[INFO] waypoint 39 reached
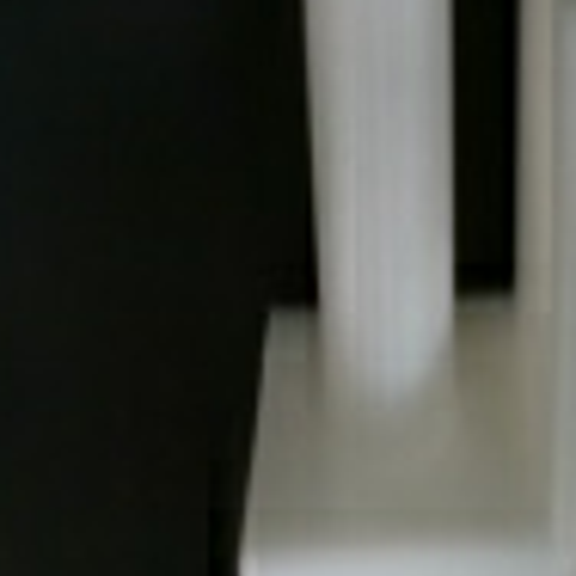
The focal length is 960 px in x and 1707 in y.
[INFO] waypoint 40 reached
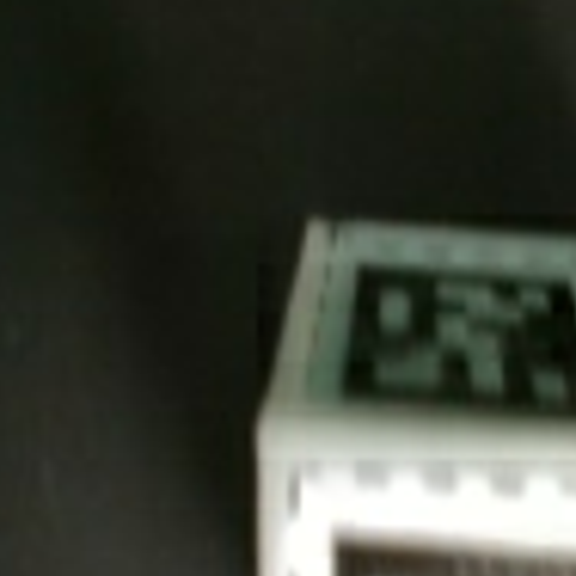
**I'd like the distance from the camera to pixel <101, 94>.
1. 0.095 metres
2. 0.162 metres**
1

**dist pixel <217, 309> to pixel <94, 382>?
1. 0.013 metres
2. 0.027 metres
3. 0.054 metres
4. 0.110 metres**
1

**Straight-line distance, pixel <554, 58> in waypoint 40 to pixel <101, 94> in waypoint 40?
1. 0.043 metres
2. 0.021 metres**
1

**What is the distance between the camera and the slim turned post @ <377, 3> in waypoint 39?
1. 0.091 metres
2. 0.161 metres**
1

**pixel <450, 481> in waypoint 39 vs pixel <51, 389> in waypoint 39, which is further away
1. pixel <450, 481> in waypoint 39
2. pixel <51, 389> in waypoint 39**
2

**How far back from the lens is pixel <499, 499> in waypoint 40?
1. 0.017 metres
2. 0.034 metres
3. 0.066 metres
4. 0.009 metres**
3

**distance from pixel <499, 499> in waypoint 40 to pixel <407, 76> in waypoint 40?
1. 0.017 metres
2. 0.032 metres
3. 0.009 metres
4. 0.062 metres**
2

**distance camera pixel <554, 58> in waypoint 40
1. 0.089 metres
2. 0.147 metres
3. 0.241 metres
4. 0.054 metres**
1

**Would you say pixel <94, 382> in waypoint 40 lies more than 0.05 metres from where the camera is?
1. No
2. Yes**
2

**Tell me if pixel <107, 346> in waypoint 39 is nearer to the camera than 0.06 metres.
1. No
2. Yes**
1

